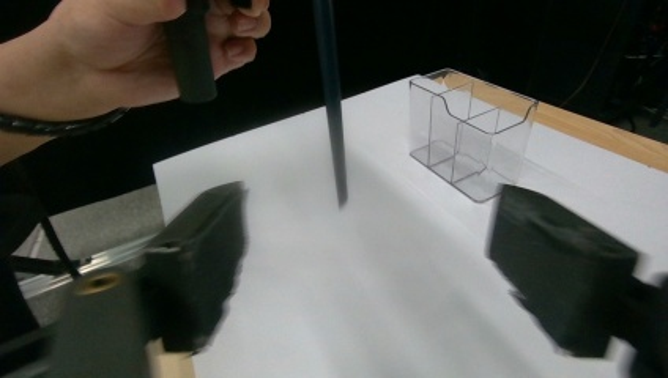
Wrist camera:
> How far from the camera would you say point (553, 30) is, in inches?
49.3
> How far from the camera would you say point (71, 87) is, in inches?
8.4
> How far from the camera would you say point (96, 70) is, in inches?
8.2
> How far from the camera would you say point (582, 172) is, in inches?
15.2
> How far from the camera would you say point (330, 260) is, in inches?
13.0
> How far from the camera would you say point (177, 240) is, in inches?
2.8
